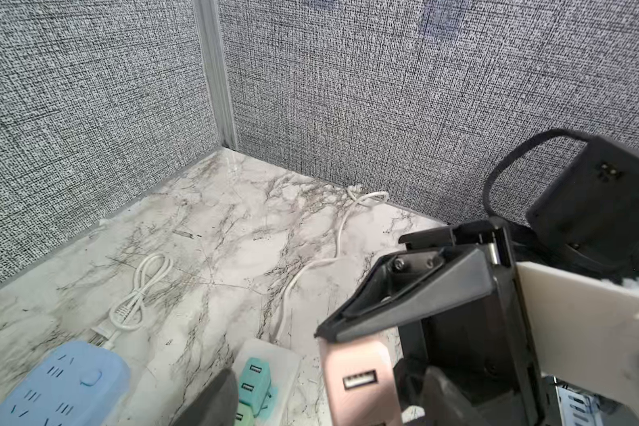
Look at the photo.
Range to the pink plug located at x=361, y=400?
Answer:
About 97 mm
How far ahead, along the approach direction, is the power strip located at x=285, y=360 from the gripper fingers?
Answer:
About 169 mm
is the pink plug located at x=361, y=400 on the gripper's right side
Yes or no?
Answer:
Yes
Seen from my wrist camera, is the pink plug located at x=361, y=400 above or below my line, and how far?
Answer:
8 mm down
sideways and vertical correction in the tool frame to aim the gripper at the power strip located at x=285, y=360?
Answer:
49 mm left, 204 mm down
